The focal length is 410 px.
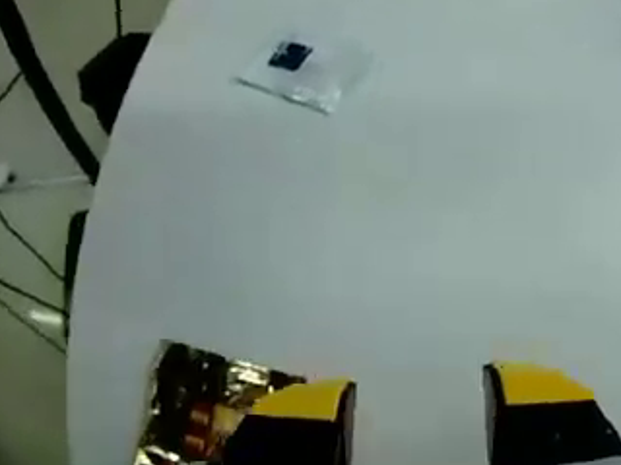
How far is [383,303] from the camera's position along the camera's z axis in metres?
0.163

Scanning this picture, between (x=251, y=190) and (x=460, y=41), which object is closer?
(x=251, y=190)

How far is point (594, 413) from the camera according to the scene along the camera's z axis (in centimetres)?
6.6

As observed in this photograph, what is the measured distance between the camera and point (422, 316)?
0.159 m

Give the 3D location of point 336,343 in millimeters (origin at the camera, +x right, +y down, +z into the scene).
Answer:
(9, 43, 157)

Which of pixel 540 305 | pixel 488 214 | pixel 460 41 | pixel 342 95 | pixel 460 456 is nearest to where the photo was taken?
pixel 460 456

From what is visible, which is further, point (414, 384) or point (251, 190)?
point (251, 190)

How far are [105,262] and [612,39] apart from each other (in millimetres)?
386

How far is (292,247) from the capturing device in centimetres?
17.6

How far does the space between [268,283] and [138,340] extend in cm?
6.3

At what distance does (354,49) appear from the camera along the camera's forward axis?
23.3 cm

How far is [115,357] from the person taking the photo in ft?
0.516

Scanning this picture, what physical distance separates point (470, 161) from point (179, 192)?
14.4 centimetres

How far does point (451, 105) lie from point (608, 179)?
0.328ft

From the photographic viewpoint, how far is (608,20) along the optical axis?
0.845 feet

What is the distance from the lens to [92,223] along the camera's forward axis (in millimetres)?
187

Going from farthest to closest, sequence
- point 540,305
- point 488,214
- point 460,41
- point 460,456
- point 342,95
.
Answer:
point 460,41
point 342,95
point 488,214
point 540,305
point 460,456

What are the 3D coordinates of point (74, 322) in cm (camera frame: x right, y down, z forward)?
(-11.1, 4.3, 16.5)

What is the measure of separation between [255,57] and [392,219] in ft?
0.438

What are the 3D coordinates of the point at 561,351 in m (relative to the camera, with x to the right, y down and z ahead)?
(0.102, 0.054, 0.146)

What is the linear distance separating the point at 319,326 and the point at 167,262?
0.072 meters

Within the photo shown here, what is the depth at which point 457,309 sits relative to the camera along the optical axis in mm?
159

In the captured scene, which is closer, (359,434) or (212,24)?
(359,434)
